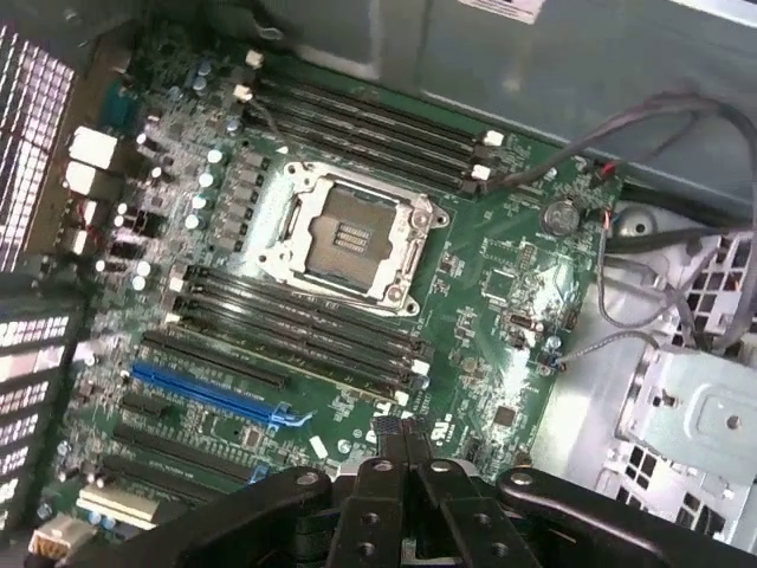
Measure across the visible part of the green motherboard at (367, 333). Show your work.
Real span ≈ 27.8 cm
Endpoints: (113, 269), (553, 381)
Span in pixels = √((553 − 113)² + (381 − 269)²) = 454 px
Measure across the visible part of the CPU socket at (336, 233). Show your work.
Real span ≈ 8.2 cm
Endpoints: (287, 218), (418, 259)
Span in pixels = √((418 − 287)² + (259 − 218)²) = 137 px
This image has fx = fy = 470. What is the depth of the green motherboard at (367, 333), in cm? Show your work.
Distance from the camera = focal length × real span ÷ span in pixels = 470 × 27.8 ÷ 454 = 28.8 cm
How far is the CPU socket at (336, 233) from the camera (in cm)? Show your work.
Distance from the camera = focal length × real span ÷ span in pixels = 470 × 8.2 ÷ 137 = 28.1 cm
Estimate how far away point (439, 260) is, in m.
0.281
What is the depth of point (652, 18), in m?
0.154
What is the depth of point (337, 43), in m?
0.252
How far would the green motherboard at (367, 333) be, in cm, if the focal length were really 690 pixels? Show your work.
Distance from the camera = focal length × real span ÷ span in pixels = 690 × 27.8 ÷ 454 = 42.3 cm
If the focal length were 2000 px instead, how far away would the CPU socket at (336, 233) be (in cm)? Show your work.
Distance from the camera = focal length × real span ÷ span in pixels = 2000 × 8.2 ÷ 137 = 119.7 cm
